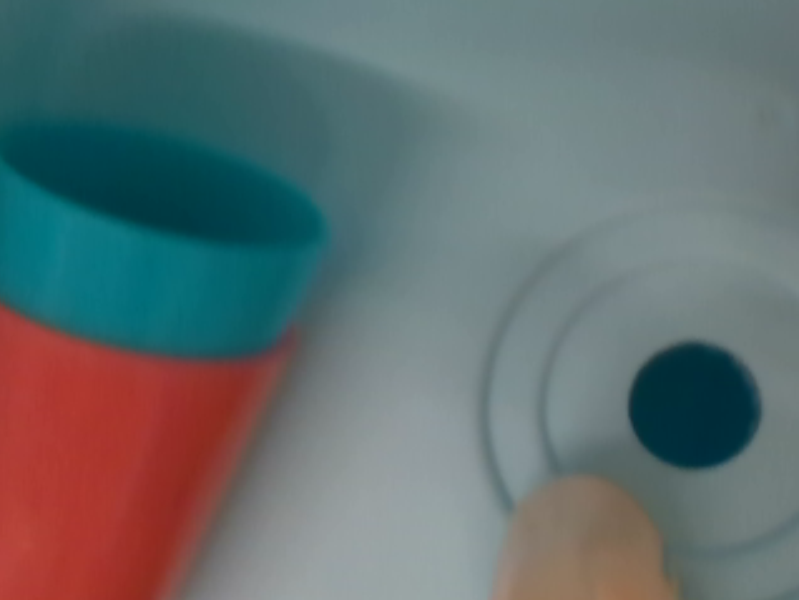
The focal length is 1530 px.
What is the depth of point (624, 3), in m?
0.204
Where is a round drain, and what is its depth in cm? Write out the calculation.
Position in the image: (699, 357)
Endpoints: (647, 505), (798, 230)
Apparent span = √((798 - 647)² + (505 - 230)²) = 314 px
Physical span ≈ 4.4 cm
Distance = focal length × physical span / apparent span = 1530 × 4.4 / 314 = 21.4 cm
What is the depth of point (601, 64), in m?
0.205
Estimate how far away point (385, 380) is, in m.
0.213
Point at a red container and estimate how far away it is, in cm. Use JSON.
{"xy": [79, 458], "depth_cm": 17.7}
